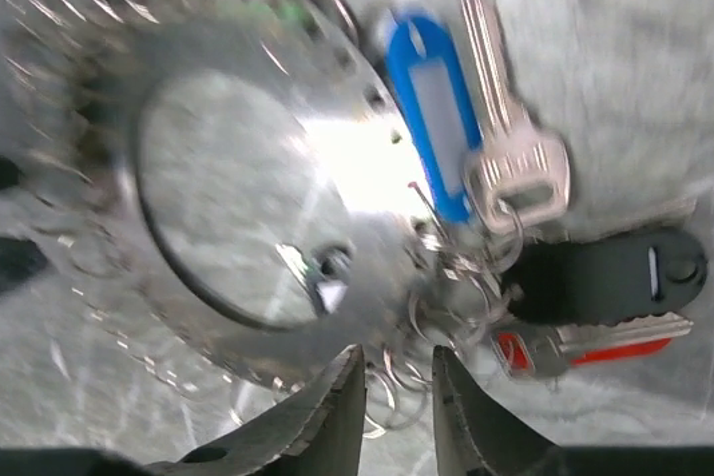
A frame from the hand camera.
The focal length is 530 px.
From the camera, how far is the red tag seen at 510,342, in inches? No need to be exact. 6
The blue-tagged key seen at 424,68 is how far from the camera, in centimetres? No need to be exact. 12
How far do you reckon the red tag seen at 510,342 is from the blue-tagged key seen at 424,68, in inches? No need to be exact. 3
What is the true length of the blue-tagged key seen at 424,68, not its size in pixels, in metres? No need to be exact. 0.04
